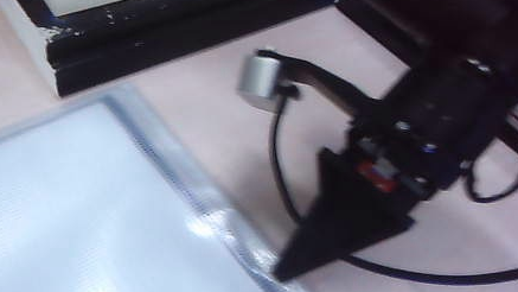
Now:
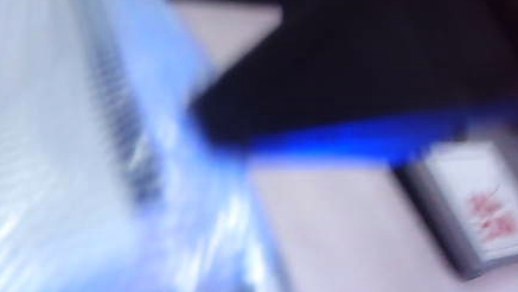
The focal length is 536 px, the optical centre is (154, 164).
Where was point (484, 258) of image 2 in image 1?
out of view
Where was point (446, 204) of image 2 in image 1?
out of view
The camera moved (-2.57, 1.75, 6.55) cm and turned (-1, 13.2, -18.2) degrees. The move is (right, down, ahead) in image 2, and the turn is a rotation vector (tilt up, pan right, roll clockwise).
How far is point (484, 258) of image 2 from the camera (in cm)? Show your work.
In image 1: out of view, so can't triangulate
Estimated depth ~ 36.5 cm
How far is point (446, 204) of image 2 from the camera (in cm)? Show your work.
In image 1: out of view, so can't triangulate
Estimated depth ~ 38.3 cm
